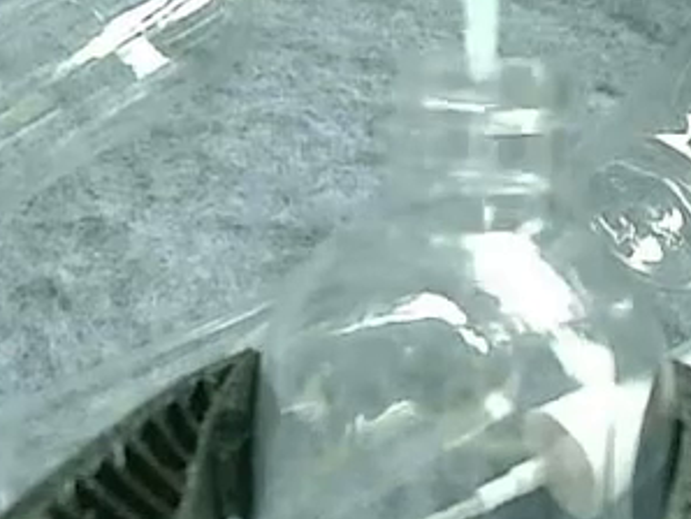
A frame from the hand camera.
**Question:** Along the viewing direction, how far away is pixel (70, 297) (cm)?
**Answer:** It's about 22.1 cm away.

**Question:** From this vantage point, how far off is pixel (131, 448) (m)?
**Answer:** The depth is 0.109 m.

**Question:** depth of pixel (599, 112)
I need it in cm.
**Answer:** Approximately 25.9 cm.

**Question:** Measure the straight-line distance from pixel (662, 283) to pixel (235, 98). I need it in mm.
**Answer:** That's roughly 110 mm.

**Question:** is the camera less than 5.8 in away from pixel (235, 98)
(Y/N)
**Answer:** N

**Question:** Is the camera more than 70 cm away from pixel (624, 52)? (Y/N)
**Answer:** N

